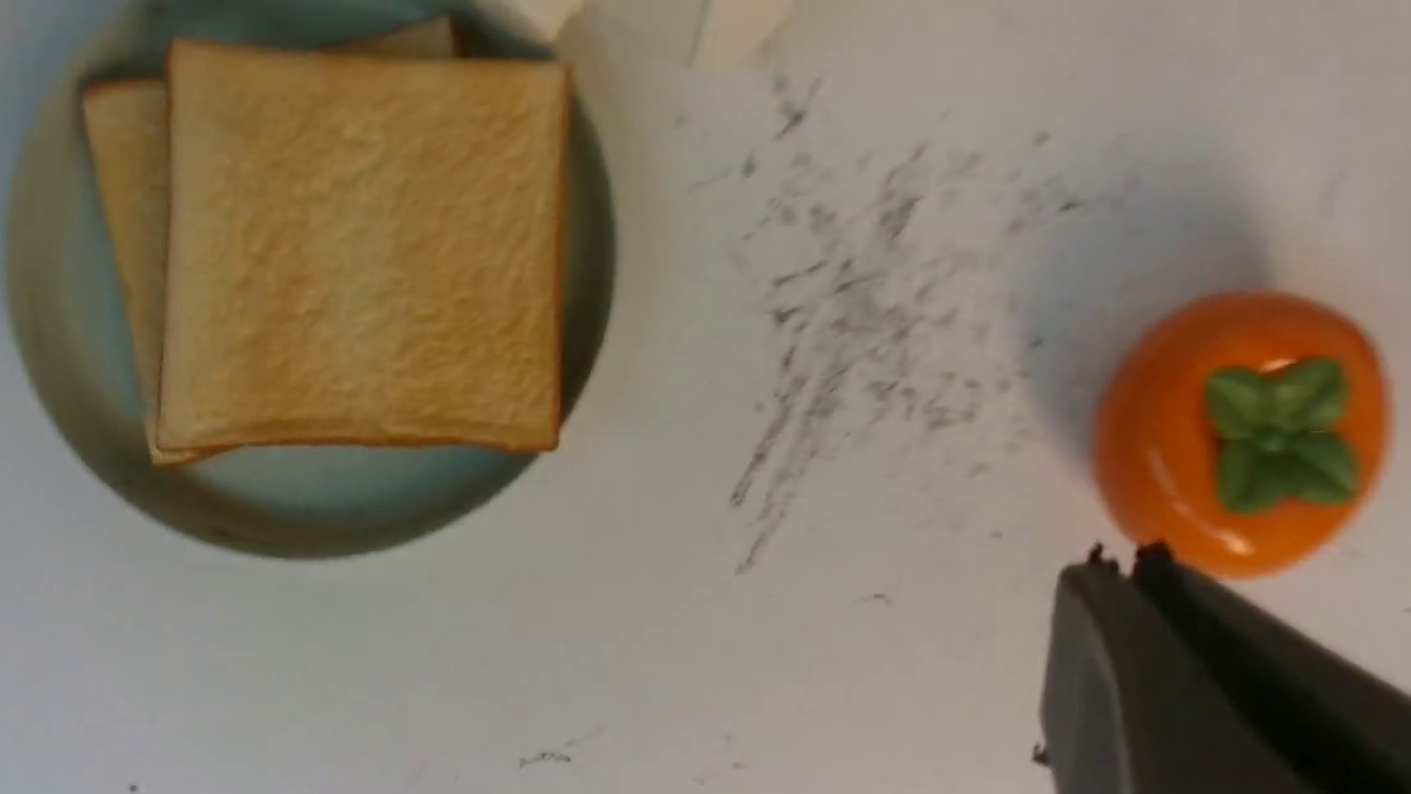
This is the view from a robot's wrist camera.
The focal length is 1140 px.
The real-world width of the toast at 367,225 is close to 0.116 meters.
